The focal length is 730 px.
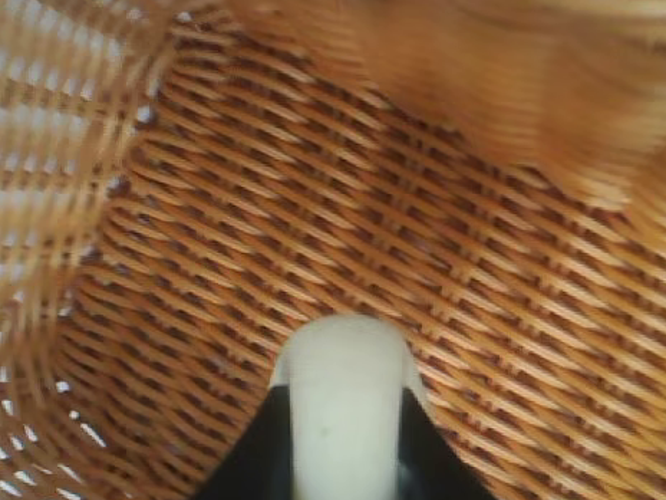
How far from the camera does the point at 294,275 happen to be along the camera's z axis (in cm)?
19.3

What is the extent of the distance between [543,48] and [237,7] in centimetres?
8.9

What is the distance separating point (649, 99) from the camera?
116 millimetres

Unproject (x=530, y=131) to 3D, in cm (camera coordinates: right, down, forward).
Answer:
(4.2, -2.5, 15.4)

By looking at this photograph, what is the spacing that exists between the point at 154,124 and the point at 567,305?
11.7 cm

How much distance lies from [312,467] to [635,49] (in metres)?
0.07

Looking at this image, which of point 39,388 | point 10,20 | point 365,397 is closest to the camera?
point 365,397

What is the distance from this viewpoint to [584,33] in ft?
0.35

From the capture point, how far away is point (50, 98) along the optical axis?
181 millimetres

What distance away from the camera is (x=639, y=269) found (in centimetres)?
16.9

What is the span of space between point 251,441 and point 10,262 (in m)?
0.12

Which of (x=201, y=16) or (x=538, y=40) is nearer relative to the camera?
(x=538, y=40)

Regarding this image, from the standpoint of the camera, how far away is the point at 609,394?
0.17m

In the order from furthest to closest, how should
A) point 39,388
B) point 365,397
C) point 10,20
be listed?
point 39,388, point 10,20, point 365,397

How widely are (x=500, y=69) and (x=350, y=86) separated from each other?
0.187ft

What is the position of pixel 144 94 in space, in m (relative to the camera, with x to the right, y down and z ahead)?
(-0.050, -0.042, 0.198)

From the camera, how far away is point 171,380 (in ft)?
0.66

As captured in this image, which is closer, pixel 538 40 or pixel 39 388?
pixel 538 40

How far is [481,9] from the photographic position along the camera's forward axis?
0.382 ft

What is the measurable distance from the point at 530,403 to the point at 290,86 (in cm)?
9.9

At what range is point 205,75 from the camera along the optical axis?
0.19m

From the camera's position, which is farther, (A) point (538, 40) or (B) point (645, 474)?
(B) point (645, 474)

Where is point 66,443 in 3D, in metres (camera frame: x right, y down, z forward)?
(-0.074, 0.054, 0.208)
